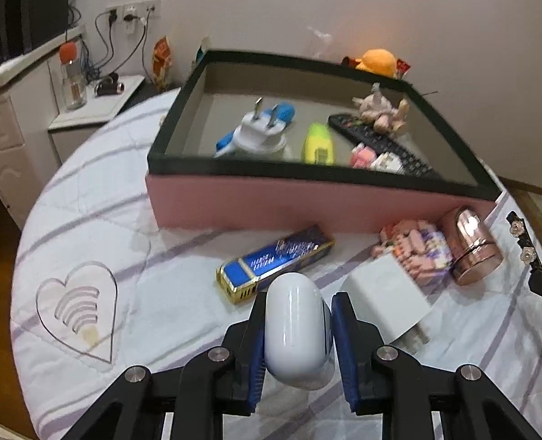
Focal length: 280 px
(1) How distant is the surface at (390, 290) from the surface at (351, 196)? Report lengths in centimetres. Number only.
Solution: 6.6
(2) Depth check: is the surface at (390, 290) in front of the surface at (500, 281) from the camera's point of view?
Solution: Yes
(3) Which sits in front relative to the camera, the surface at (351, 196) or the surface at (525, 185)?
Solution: surface at (351, 196)
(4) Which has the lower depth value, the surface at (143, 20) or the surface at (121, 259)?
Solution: surface at (121, 259)
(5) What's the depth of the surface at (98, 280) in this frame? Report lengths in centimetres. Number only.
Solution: 15.2
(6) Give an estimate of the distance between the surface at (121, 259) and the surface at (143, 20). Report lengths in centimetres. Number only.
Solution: 112.8
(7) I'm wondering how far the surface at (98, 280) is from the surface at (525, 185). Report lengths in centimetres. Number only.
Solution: 287.3
